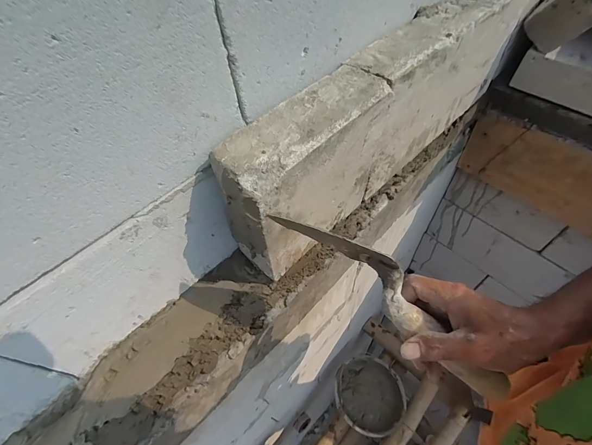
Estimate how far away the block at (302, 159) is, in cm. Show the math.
Opposite edges: (230, 229), (388, 83)
Real span ≈ 27.6 cm
Span in pixels = sqrt((388 - 230)^2 + (229 - 83)^2) = 215 px
Focal length ≈ 310 px
Distance from the camera = focal length * real span / span in pixels = 310 * 27.6 / 215 = 39.8 cm
